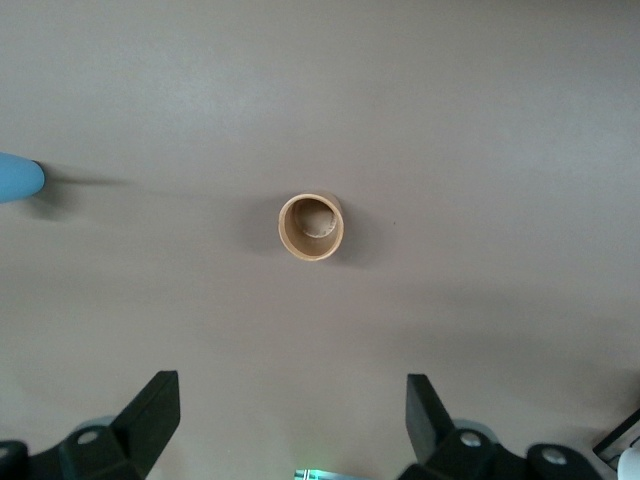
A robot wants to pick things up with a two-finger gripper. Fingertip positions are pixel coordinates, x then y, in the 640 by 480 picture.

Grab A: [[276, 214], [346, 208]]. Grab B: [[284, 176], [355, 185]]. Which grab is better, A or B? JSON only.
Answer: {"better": "A", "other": "slips"}

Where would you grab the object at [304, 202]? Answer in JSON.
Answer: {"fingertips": [[287, 216], [346, 218]]}

